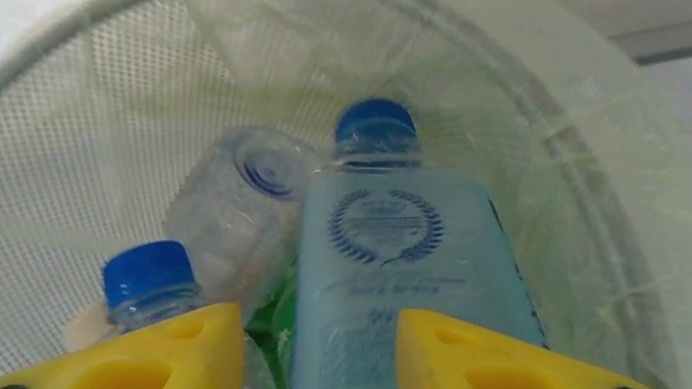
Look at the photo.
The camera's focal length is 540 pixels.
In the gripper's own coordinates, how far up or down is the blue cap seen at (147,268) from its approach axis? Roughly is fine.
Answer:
down by 0.05 meters
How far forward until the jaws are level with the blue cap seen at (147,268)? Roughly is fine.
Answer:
0.07 meters
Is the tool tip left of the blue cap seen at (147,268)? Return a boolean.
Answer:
false
